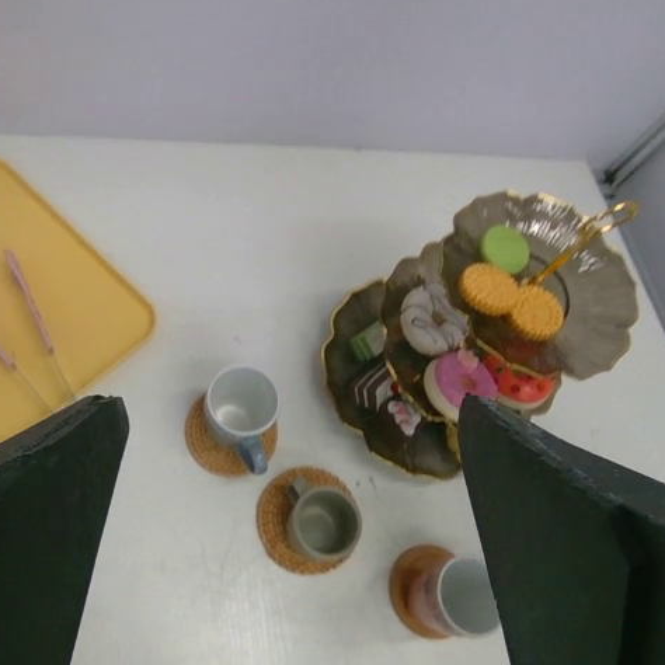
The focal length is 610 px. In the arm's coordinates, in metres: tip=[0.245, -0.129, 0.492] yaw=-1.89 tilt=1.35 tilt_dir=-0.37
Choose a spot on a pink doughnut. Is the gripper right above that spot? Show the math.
Pink doughnut: at (458, 376)
Where the gripper would land: (174, 582)
Offset right in the image ≈ 0.233 m
Offset up in the image ≈ 0.169 m
Image right, in the arm's axes = (cos(yaw), sin(yaw)) = (cos(-1.89), sin(-1.89)) = (-0.314, -0.949)
Image up, in the arm's axes = (-sin(yaw), cos(yaw)) = (0.949, -0.314)
Move = offset right × image right + offset up × image up = 0.233 × (-0.314, -0.949) + 0.169 × (0.949, -0.314) = (0.087, -0.274) m
Target = tip + move = (0.245, -0.129) + (0.087, -0.274) = (0.332, -0.403) m
Distance to move = √(0.087² + (-0.274)²) = 0.287 m
Lined up (within 0.02 m)? 0.287 ≥ 0.02, so no
